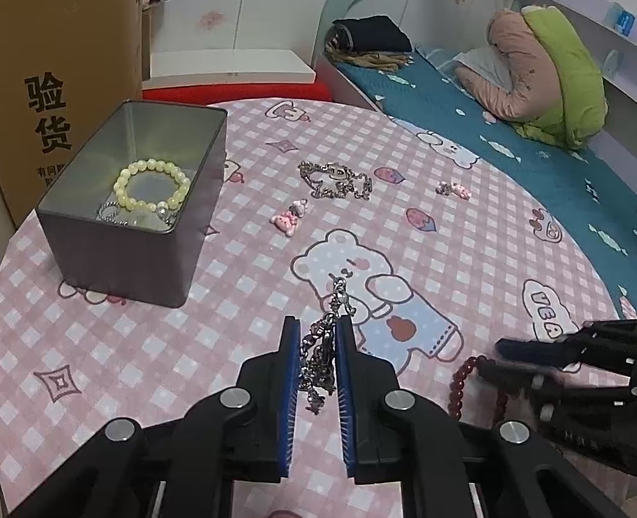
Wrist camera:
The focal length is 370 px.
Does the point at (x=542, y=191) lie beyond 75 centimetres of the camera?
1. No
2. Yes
2. Yes
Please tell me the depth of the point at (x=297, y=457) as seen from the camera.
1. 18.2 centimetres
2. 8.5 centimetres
1. 18.2 centimetres
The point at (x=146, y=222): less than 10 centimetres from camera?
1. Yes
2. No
2. No
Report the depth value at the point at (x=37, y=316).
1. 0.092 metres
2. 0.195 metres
2. 0.195 metres
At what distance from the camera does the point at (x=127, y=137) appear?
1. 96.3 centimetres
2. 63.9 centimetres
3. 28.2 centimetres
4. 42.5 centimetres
3. 28.2 centimetres
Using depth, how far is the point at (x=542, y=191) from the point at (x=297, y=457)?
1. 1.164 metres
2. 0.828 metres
1. 1.164 metres
